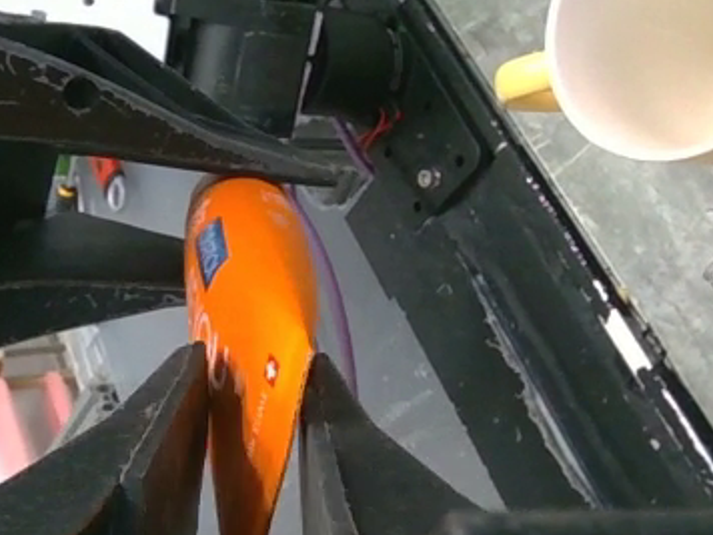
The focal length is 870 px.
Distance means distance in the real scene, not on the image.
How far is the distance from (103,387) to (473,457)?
458 millimetres

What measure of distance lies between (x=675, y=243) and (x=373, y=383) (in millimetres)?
217

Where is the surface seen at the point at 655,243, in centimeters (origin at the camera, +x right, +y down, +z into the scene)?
(13.5, -1.1, 40.7)

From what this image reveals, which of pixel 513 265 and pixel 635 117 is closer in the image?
pixel 635 117

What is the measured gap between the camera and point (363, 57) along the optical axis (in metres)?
0.48

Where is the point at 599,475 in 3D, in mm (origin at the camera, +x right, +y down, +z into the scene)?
(117, 101, 433)

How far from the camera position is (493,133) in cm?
46.9

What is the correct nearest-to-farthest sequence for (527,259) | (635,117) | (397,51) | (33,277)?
(33,277) < (635,117) < (527,259) < (397,51)

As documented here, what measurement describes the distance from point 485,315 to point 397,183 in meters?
0.10

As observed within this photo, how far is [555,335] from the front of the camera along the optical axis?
448mm

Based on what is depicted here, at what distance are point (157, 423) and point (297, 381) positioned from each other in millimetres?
22

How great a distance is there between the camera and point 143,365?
78.9cm

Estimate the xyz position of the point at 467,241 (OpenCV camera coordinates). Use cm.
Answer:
(6.0, -1.5, 48.8)

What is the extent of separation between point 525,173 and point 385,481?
0.39 m

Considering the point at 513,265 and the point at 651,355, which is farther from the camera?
the point at 513,265

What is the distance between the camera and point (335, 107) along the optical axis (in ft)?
1.63

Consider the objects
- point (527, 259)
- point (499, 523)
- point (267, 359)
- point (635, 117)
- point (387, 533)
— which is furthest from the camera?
point (527, 259)

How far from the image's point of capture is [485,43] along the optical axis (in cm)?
47.4

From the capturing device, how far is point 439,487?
0.287 ft

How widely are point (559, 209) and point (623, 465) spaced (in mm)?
128

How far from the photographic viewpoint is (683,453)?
402 mm

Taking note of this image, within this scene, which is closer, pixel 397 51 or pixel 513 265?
pixel 513 265

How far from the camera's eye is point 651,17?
0.30 metres
